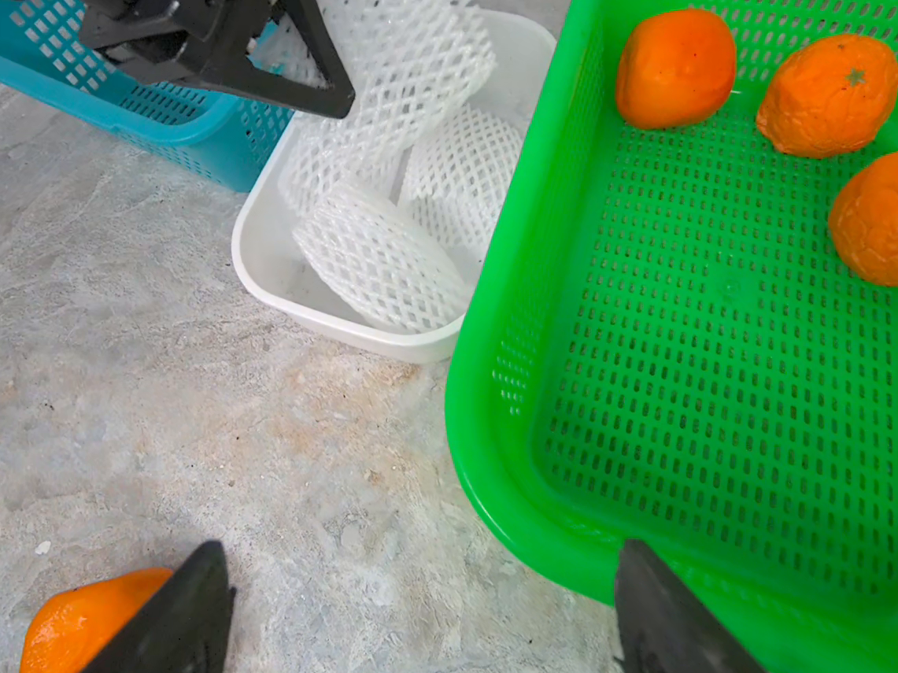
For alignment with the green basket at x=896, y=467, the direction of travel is right.
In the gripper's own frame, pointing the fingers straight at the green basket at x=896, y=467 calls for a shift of 24.9cm right and 12.3cm down.
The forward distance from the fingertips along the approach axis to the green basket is 14.1cm.
